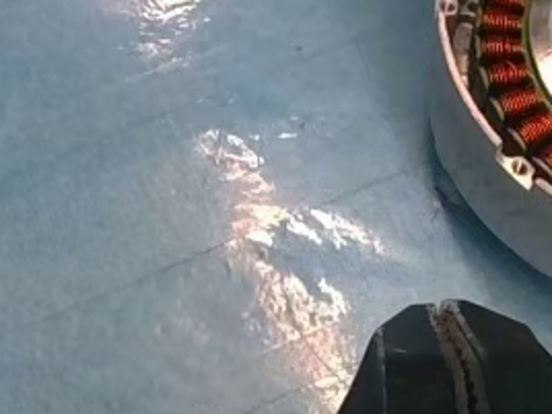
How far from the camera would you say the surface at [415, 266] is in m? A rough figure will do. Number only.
0.16
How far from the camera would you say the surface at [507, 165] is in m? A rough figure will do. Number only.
0.13
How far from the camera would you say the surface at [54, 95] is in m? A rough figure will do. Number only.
0.18
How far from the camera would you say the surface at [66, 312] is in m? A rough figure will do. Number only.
0.16
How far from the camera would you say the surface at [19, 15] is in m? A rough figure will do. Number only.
0.19
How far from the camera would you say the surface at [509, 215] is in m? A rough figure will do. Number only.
0.14
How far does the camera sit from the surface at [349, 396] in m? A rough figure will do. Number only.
0.08
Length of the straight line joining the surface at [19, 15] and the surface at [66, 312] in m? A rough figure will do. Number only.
0.08
